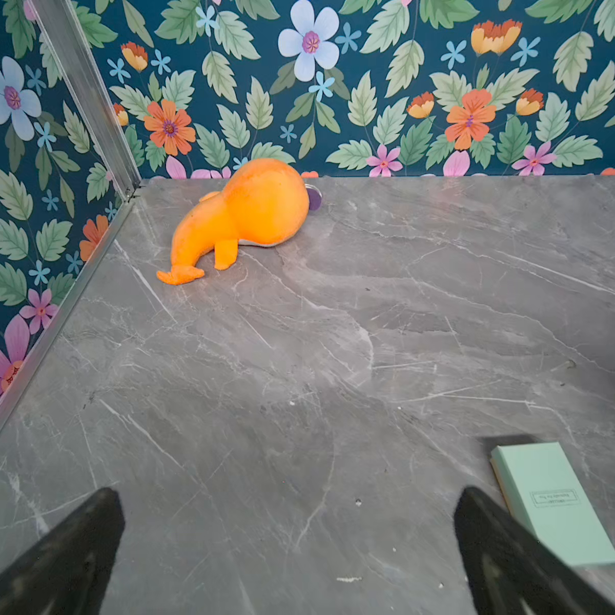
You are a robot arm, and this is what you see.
Does the mint-green box at pixel (544, 494) lie to the right of the claw here?
[a] No [b] Yes
b
To end up at the orange plush toy at pixel (257, 212), should the mint-green box at pixel (544, 494) be nudged left or right?
[a] left [b] right
a
Depth relative to the camera, the mint-green box at pixel (544, 494) vs the orange plush toy at pixel (257, 212): closer or farther?
[a] farther [b] closer
b
